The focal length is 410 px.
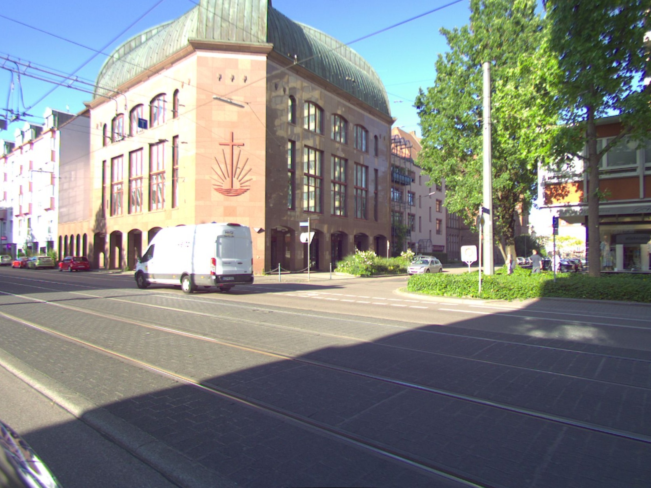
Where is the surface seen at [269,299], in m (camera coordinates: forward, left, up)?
(14.23, 1.95, -1.90)

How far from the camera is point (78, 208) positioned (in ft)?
163

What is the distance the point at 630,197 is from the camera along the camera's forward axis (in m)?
18.8

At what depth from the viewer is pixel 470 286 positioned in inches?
580

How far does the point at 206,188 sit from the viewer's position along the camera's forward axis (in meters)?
29.1

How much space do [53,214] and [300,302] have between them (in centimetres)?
4751

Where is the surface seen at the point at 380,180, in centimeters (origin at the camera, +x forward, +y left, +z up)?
(4318, -588, 655)

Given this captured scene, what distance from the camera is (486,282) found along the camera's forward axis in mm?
14347

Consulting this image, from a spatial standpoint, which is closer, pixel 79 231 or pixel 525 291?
pixel 525 291

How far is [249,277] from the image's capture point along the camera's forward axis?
49.5ft

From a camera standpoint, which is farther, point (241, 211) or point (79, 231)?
point (79, 231)

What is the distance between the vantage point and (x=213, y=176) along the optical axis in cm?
2914

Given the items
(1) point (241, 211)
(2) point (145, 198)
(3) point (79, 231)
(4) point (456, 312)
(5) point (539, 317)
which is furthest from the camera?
(3) point (79, 231)

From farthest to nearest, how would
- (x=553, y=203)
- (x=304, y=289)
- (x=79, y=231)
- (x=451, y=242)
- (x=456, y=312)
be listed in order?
(x=451, y=242), (x=79, y=231), (x=553, y=203), (x=304, y=289), (x=456, y=312)

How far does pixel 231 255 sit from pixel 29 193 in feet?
175

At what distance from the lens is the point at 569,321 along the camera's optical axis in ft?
31.0

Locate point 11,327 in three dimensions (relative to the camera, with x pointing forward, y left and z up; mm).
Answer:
(7918, 5991, -1556)

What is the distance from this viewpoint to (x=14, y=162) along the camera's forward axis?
2382 inches

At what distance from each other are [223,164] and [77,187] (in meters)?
30.4

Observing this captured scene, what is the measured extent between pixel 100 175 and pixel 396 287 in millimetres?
32880

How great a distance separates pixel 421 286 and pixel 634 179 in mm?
11709

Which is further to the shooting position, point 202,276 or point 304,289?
point 304,289

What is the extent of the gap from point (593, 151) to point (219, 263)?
18706mm
